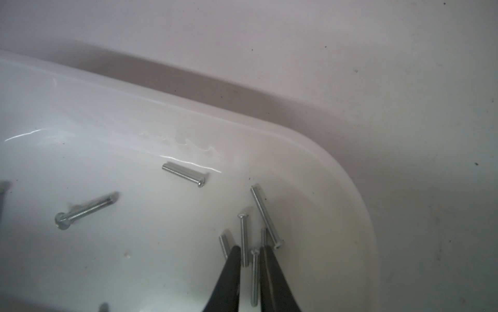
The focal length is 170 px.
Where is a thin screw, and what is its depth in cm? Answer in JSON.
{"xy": [168, 167], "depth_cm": 13.2}
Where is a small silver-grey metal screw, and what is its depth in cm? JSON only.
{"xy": [242, 216], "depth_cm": 12.9}
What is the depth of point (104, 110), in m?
0.131
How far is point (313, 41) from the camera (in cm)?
17.9
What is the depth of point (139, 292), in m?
0.114
